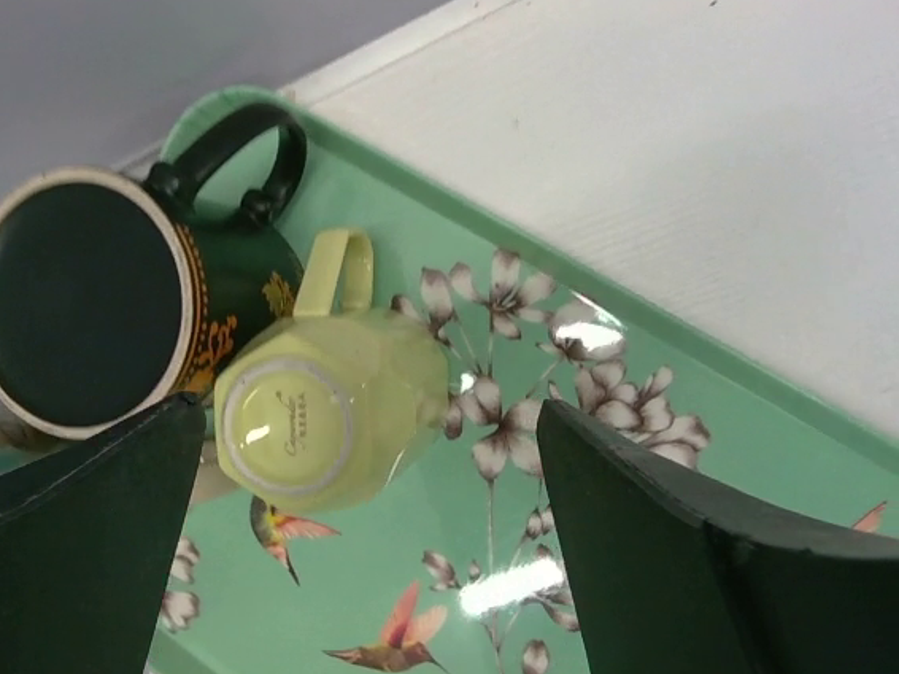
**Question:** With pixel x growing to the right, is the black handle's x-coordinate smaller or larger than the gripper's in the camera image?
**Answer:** Smaller.

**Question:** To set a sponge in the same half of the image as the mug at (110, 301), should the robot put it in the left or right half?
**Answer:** Left.

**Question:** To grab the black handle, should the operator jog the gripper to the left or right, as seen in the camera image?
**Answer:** Left.

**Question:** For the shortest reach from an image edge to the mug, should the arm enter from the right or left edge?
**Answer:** Left.

